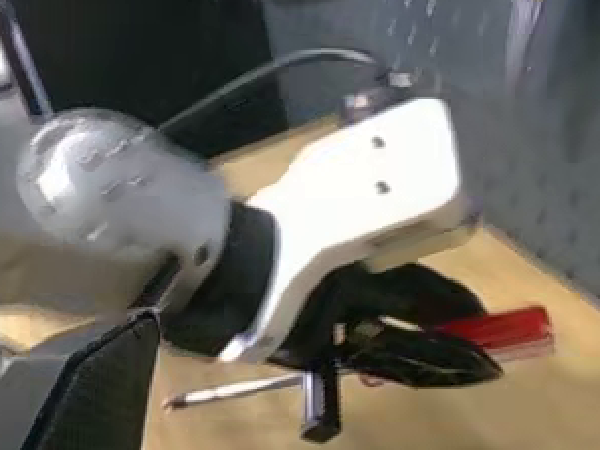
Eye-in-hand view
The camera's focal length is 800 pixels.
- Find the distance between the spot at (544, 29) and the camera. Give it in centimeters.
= 36.2
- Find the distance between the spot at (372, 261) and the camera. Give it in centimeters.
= 26.4
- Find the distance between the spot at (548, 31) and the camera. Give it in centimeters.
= 35.9
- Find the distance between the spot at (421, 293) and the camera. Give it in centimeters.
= 31.2
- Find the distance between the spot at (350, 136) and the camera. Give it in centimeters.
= 27.5
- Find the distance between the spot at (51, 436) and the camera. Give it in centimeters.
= 7.4
